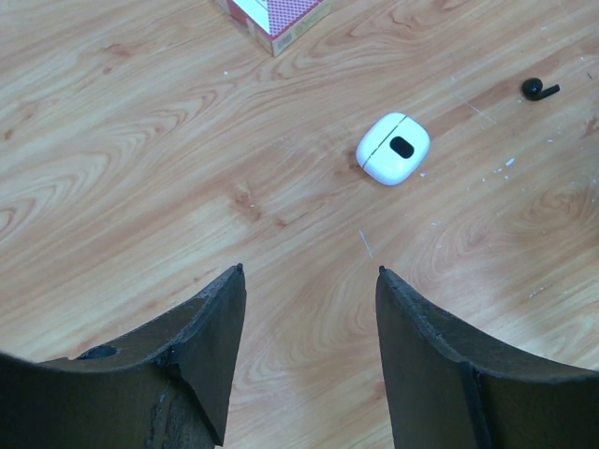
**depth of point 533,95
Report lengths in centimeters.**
31.9 centimetres from the camera.

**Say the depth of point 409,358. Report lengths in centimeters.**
Roughly 9.5 centimetres.

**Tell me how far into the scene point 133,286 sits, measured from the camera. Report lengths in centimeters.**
Roughly 30.8 centimetres.

